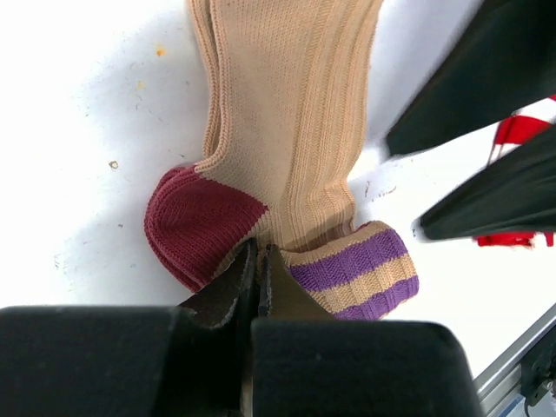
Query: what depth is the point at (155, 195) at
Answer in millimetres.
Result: 124 millimetres, roughly.
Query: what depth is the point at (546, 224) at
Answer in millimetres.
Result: 111 millimetres, roughly.
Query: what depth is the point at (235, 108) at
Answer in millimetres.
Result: 119 millimetres, roughly.
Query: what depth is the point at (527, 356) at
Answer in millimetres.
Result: 335 millimetres, roughly.
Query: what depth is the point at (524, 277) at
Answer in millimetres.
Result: 299 millimetres, roughly.
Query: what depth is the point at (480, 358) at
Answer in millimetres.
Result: 296 millimetres, roughly.
